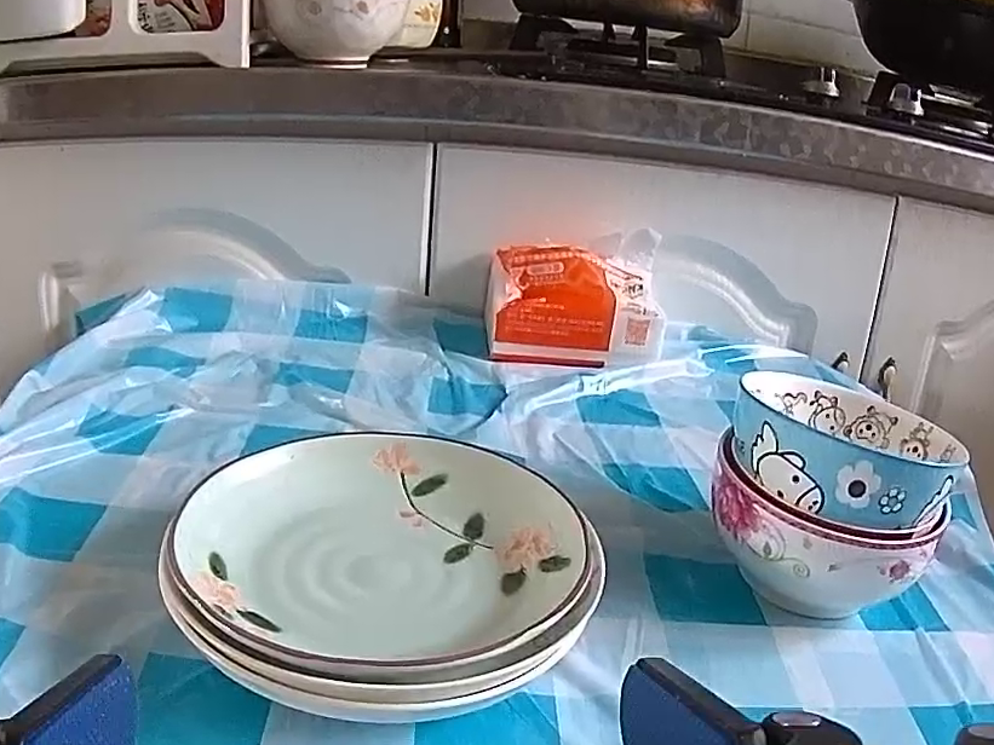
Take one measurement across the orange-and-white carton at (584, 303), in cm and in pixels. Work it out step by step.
Physical span ≈ 12.1 cm
Endpoints: (484, 313), (653, 297)
Span in the image = sqrt((653 - 484)^2 + (313 - 297)^2) = 170 px
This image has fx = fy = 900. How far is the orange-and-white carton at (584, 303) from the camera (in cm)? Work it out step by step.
Distance from the camera = focal length * physical span / span in the image = 900 * 12.1 / 170 = 64.1 cm
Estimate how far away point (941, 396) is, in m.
0.709
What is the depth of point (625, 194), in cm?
64.7
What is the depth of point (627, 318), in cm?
60.2
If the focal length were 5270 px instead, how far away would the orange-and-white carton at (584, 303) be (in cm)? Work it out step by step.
Distance from the camera = focal length * physical span / span in the image = 5270 * 12.1 / 170 = 375.1 cm
